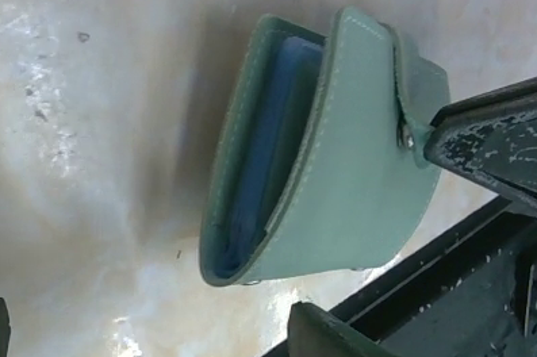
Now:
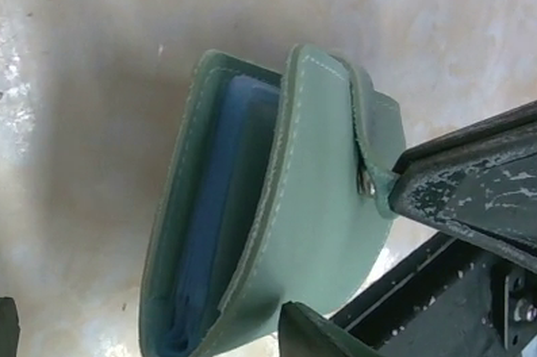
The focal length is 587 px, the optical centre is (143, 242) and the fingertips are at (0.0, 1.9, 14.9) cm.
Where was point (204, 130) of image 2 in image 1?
[260, 82]
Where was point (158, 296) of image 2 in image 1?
[216, 224]
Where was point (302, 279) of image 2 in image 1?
[342, 223]
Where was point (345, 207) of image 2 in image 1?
[385, 158]
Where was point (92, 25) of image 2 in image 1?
out of view
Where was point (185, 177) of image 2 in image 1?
[243, 121]
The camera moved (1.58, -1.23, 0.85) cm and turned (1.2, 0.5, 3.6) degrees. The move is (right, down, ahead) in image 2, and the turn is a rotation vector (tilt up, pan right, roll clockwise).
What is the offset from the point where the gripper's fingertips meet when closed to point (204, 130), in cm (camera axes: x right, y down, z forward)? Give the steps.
Same point in image 1: (260, 82)
Lens distortion: small
Without the rotation = (260, 82) rotated by (-1.2, -0.5, -3.6) degrees = (244, 89)
Parallax in y = 89 − 130 = -41 px
Pixels from centre = 89 − 242 = -153 px
Depth = (focal length × move down − pixels from centre × move ahead) ÷ parallax = (587 × (-1.23) − (-153) × 0.85) ÷ (-41) = (-722.01 − (-130.05)) ÷ (-41) = -591.96 ÷ (-41) = 14.4 cm
Right of the camera = (x − centre x) × depth ÷ focal length = (204 − 143) × 14.4 ÷ 587 = 1.5 cm
Down from the camera = (y − centre y) × depth ÷ focal length = (130 − 242) × 14.4 ÷ 587 = -2.7 cm
From the fingertips = (right, down, depth) − fingertips = (1.5, -2.7, 14.4) − (0.0, 1.9, 14.9) = (1.5, -4.6, -0.5) cm
Is that point where the fingertips would close? no
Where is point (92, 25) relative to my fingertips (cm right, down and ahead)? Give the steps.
Same point in image 1: out of view, so can't triangulate
Depth by eye ≈ 15.0 cm
Right of the camera = (x − centre x) × depth ÷ focal length = (92 − 143) × 15.0 ÷ 587 = -1.3 cm
Down from the camera = (y − centre y) × depth ÷ focal length = (25 − 242) × 15.0 ÷ 587 = -5.5 cm
From the fingertips = (right, down, depth) − fingertips = (-1.3, -5.5, 15.0) − (0.0, 1.9, 14.9) = (-1.3, -7.4, 0.1) cm
Is that point where the fingertips would close? no
